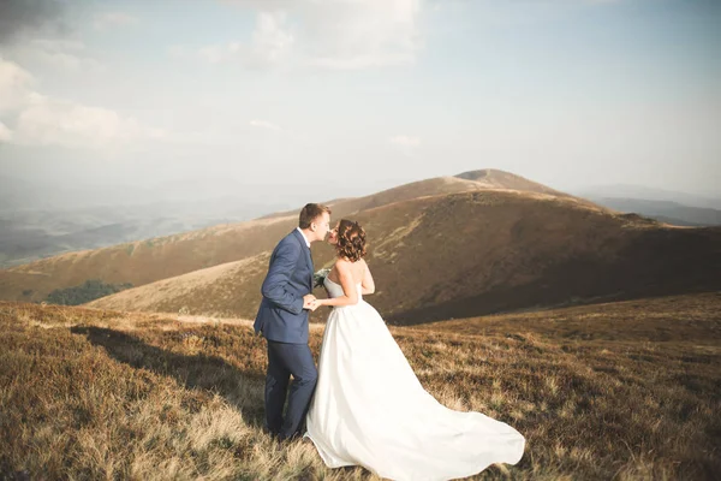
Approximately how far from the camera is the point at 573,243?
55844 millimetres

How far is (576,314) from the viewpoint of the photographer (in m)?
29.8

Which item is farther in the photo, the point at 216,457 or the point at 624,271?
the point at 624,271

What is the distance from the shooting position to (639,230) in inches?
2063

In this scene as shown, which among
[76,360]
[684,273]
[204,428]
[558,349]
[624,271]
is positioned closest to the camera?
[204,428]

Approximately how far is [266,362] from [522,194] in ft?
264

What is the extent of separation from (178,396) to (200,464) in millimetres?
1771

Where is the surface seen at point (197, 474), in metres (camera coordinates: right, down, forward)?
(-1.68, 2.42, 3.68)

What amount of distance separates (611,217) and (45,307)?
232 ft

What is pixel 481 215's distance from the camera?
74125mm

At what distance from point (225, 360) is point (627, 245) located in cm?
5854

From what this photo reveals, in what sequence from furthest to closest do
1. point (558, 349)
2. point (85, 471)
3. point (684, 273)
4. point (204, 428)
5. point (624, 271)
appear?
point (624, 271)
point (684, 273)
point (558, 349)
point (204, 428)
point (85, 471)

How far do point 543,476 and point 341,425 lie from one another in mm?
2340

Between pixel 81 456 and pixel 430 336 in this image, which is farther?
pixel 430 336

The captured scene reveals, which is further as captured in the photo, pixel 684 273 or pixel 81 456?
pixel 684 273

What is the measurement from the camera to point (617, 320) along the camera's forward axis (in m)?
24.6

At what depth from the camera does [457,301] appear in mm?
54281

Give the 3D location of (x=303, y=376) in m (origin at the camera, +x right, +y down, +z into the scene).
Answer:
(-0.73, 1.74, 4.54)

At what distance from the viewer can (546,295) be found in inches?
1850

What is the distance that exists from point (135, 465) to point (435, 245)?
2750 inches

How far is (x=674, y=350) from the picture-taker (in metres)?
15.6

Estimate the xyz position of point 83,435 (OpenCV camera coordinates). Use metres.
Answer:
(-3.00, 2.12, 3.86)

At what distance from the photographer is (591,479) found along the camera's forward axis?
4.04m
